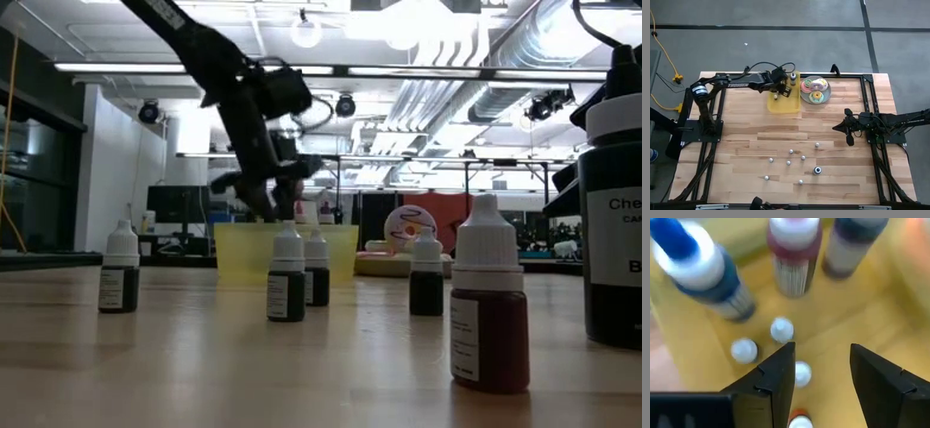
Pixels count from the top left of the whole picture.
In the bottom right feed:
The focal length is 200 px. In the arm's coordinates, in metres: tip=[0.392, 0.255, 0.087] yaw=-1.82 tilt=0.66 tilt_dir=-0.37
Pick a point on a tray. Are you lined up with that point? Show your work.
Tray: at (868, 310)
Going straight down, the gripper lands at: (812, 364)
Gap right in the picture ≈ 0.054 m
Gap up in the picture ≈ 0.050 m
Picture right, in the arm's axes = (cos(yaw), sin(yaw)) = (cos(-1.82), sin(-1.82)) = (-0.247, -0.969)
Picture up, in the arm's axes = (-sin(yaw), cos(yaw)) = (0.969, -0.247)
Move = gap right × picture right + gap up × picture up = 0.054 × (-0.247, -0.969) + 0.050 × (0.969, -0.247) = (0.035, -0.065) m
New position = tip + move = (0.392, 0.255) + (0.035, -0.065) = (0.427, 0.190) m
Length of the move = √(0.035² + (-0.065)²) = 0.074 m
Lined up (within 0.02 m)? 0.074 ≥ 0.02, so no
